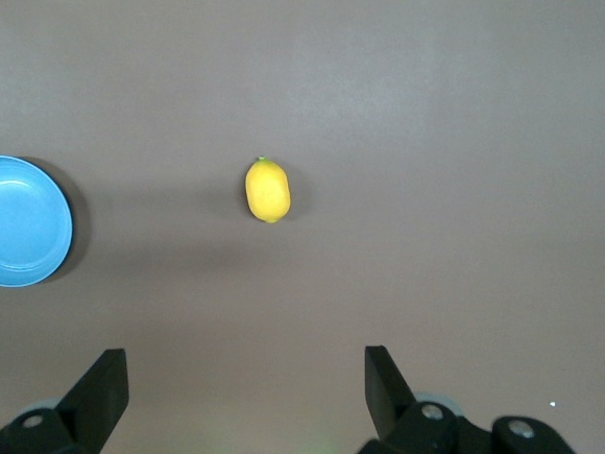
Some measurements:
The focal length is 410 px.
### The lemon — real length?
Around 0.092 m.

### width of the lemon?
Around 0.058 m.

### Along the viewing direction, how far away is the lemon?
Around 0.535 m.

